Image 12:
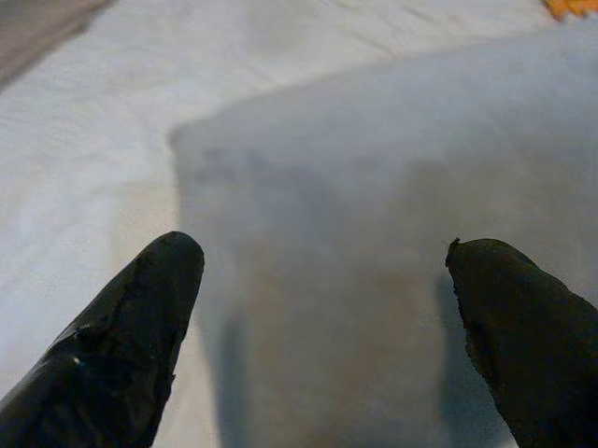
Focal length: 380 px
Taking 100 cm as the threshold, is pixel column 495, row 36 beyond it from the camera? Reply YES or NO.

NO

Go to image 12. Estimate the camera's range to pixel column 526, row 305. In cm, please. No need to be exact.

Looks like 7 cm.

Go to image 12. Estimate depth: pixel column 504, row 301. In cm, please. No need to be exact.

Estimated at 8 cm.

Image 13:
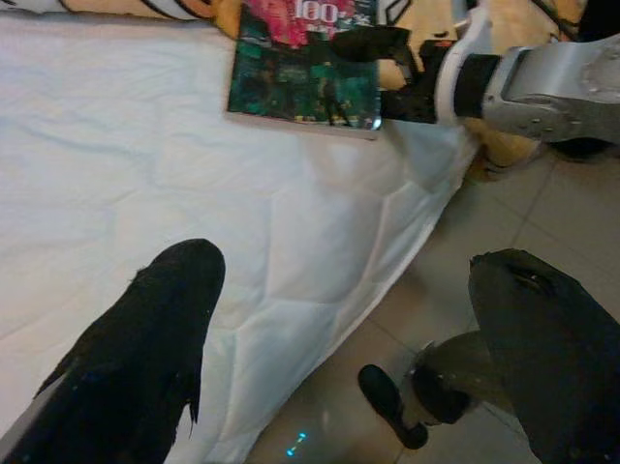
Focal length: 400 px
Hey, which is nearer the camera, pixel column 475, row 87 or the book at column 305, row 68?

Pixel column 475, row 87 is closest.

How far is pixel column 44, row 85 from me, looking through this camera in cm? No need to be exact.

About 33 cm from the camera.

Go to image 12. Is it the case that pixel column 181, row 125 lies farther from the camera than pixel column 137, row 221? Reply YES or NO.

YES

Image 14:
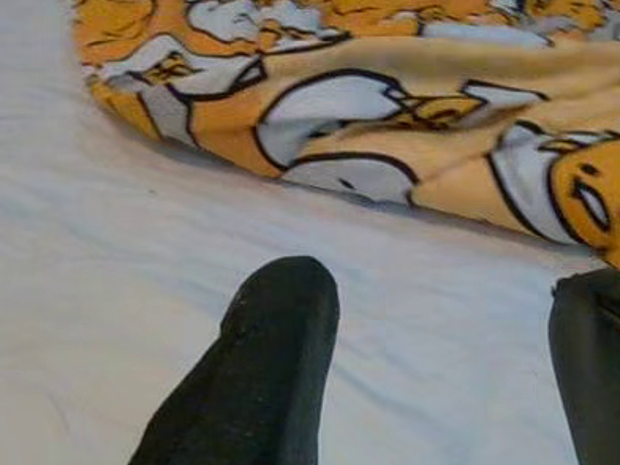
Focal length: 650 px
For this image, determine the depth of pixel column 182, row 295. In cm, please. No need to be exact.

It's roughly 40 cm from the lens.

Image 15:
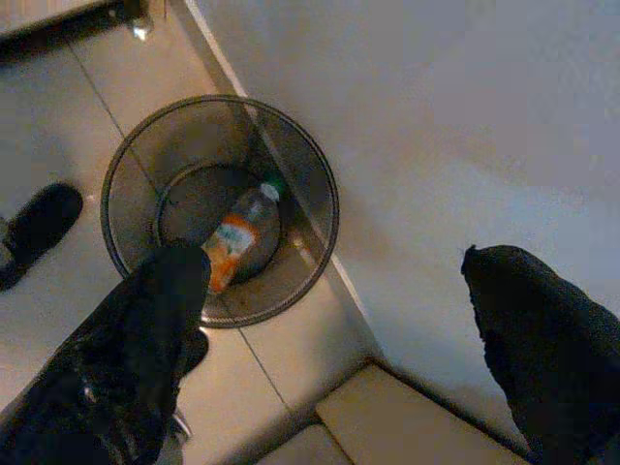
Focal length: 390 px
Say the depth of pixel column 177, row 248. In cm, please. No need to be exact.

Approximately 9 cm.

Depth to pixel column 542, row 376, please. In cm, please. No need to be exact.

It's about 7 cm away.

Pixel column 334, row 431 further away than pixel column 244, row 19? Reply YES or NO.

YES

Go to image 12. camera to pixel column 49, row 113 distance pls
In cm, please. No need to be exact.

I'd say 42 cm.

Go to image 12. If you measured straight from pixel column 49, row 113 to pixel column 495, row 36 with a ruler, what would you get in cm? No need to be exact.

About 57 cm.

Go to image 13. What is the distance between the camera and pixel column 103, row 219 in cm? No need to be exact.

The depth is 29 cm.

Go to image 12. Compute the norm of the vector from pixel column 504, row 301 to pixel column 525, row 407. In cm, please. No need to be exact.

It's about 2 cm.

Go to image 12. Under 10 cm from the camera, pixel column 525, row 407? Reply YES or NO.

YES

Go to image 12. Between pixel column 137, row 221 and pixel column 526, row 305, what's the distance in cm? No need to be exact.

Roughly 30 cm.

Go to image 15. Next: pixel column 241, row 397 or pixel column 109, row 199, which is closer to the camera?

It looks like pixel column 109, row 199 is nearer.

